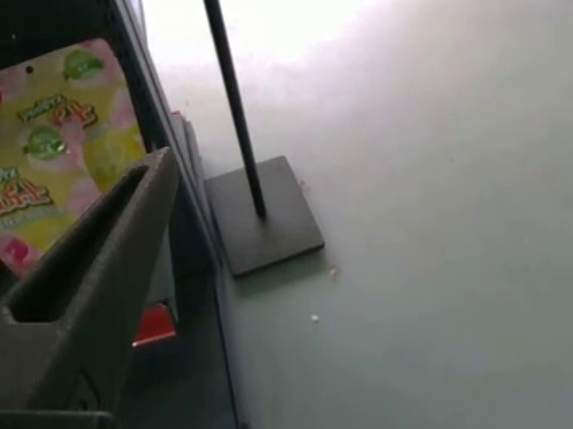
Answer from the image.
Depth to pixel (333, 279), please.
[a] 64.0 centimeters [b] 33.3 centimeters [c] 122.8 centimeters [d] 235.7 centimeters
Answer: [c] 122.8 centimeters
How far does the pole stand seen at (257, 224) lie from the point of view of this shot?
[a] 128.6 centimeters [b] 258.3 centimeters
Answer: [a] 128.6 centimeters
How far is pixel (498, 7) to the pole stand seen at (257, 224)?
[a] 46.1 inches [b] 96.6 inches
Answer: [a] 46.1 inches
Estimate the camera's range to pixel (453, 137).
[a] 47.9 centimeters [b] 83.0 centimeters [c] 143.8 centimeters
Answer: [c] 143.8 centimeters
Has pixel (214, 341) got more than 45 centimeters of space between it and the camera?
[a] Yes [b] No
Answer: [a] Yes
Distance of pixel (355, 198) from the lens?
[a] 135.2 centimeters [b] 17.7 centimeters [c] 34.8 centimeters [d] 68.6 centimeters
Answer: [a] 135.2 centimeters
